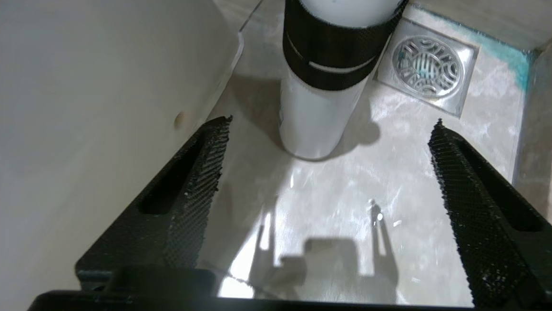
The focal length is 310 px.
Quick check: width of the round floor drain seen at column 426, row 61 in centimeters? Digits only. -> 8.5
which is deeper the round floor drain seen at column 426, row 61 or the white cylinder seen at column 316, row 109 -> round floor drain
